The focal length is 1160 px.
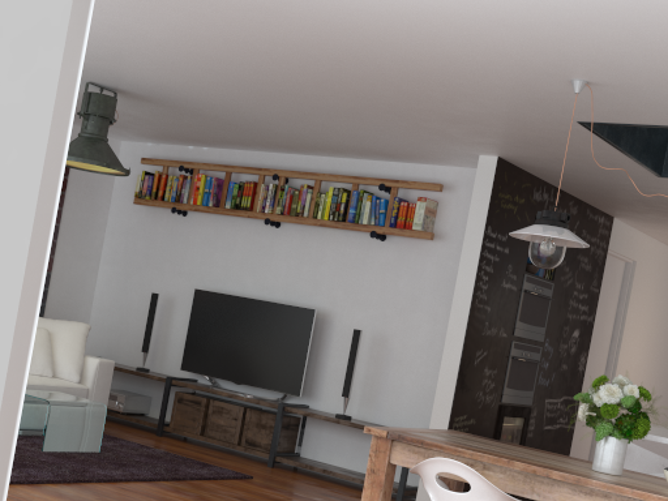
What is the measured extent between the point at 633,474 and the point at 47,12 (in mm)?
3352

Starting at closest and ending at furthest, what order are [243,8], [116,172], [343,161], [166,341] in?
[243,8] < [116,172] < [343,161] < [166,341]

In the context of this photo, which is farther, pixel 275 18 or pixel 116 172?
pixel 116 172

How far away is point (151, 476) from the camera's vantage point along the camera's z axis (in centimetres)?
716

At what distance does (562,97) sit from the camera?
6.03m

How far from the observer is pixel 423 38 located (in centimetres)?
532

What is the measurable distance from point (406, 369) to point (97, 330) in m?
3.21

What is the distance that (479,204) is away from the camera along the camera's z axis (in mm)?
8122

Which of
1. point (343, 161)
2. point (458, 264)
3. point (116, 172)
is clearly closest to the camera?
point (116, 172)

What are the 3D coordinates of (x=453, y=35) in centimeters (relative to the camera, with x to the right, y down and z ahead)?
(51, -93, 520)

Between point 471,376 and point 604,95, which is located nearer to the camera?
point 604,95

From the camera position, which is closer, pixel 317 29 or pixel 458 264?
pixel 317 29

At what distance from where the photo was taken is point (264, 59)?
628cm

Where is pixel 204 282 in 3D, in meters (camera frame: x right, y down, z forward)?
(-1.12, 0.27, 9.94)

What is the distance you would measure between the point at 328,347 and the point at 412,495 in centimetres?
143

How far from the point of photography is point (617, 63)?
5.22 meters

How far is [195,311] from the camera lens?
971cm

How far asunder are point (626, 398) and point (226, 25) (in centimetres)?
255

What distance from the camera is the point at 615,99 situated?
19.4 ft

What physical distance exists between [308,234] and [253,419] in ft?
5.15

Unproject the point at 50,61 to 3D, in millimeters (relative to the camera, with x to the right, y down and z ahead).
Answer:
(-1024, -681, 4158)

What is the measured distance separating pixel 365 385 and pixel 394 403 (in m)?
0.29

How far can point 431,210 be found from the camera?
8818 millimetres
